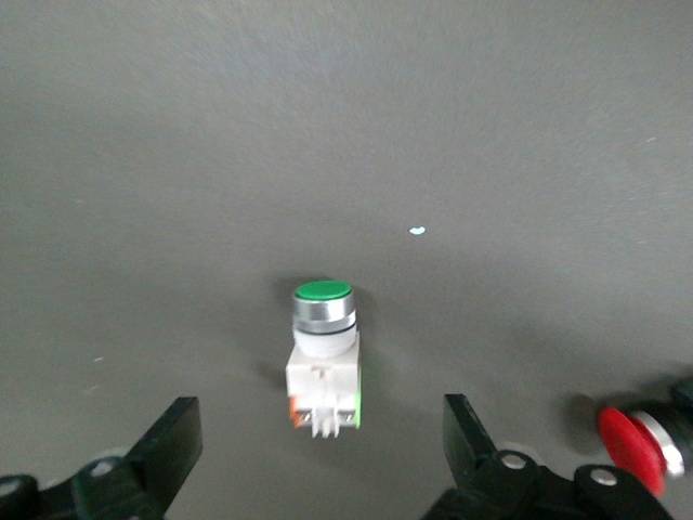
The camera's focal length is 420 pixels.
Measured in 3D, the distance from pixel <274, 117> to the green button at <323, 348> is 4.0 in.
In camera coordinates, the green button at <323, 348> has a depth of 7.0 in.
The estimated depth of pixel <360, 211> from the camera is 7.6 in.
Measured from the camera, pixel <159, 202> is 7.7 in away.
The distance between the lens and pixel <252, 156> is 7.4 in.
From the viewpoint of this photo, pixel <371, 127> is 7.2 in away.
